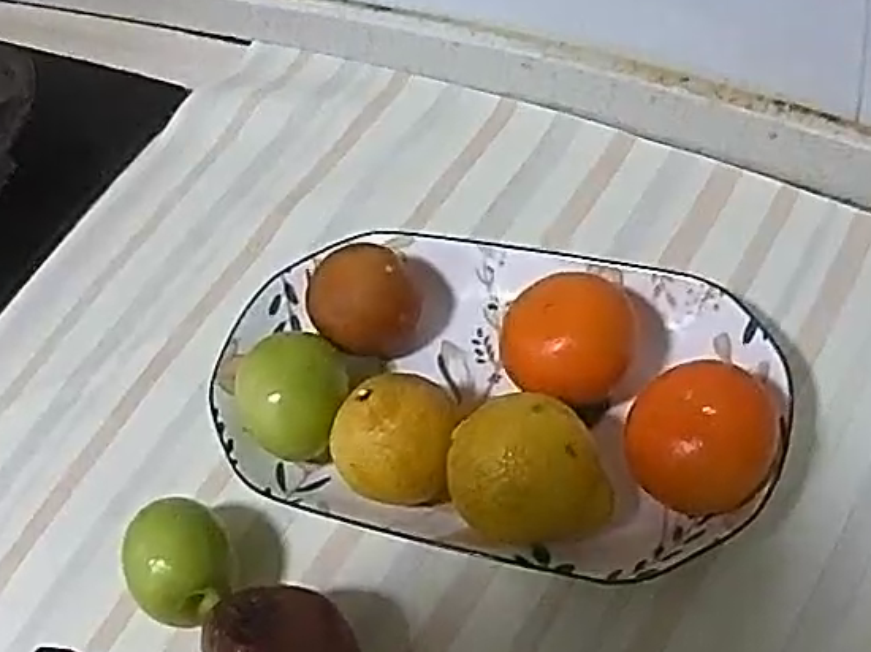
Operator: To push the dark brown fruit at (281, 649) aside, should the gripper travel along the left or right part of the frame?
Robot: left
Operator: Treated as a south-up map, would the yellow fruit at (528, 478) lie to the north of the dark brown fruit at (281, 649)?
Robot: no
Operator: If the yellow fruit at (528, 478) rolls and bumps the dark brown fruit at (281, 649), does the dark brown fruit at (281, 649) get pushed left or right as the camera sees it?
Robot: left
